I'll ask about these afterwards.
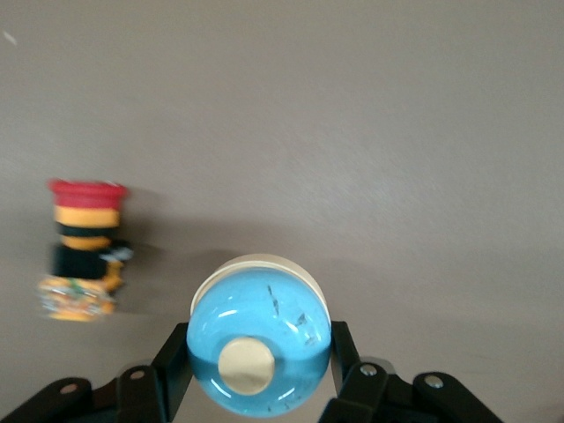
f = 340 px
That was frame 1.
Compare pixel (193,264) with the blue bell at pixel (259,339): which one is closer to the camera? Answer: The blue bell at pixel (259,339).
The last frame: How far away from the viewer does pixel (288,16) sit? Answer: ~8.6 in.
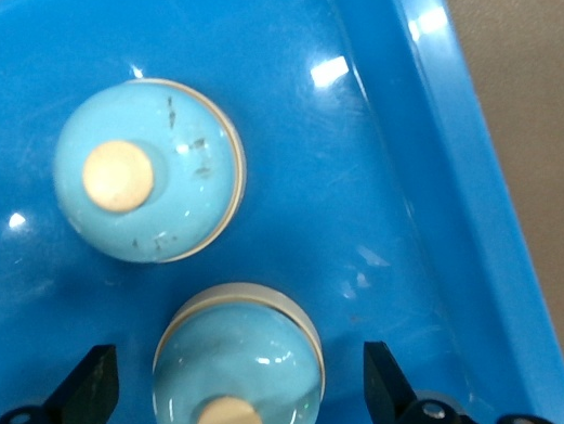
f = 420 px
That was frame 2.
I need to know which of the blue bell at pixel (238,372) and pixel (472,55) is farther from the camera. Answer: Pixel (472,55).
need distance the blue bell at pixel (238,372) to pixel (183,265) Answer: ~2.0 in.
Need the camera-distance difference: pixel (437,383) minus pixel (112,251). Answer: ~1.2 in.
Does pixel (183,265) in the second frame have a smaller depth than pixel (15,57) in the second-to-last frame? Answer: Yes.
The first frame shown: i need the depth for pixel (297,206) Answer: ~8.7 in.
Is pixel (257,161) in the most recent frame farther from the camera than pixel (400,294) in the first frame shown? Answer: No.
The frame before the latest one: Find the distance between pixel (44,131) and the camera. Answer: ~8.2 in.
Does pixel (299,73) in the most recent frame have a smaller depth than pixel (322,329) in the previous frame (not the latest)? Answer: No.
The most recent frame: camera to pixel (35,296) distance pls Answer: ~6.5 in.
